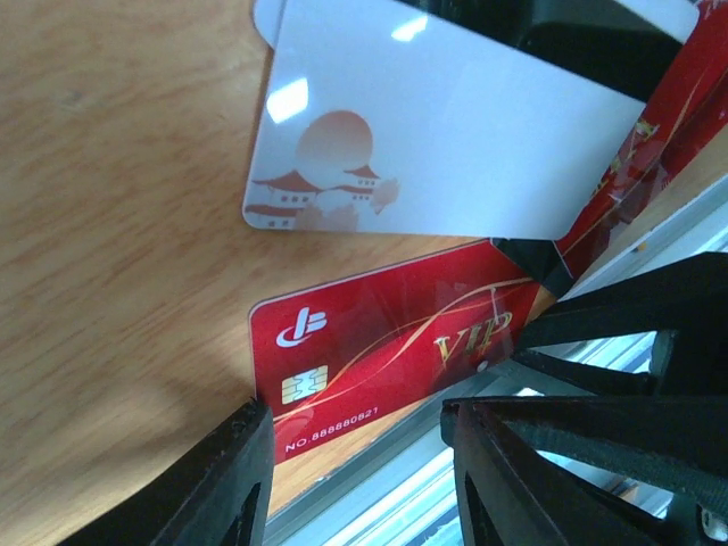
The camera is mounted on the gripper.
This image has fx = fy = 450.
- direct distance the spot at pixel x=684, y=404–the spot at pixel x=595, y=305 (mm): 43
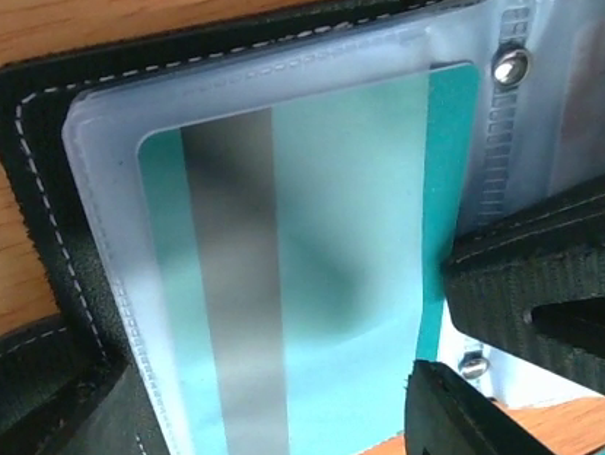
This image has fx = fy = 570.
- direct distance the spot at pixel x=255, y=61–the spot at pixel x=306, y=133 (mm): 13
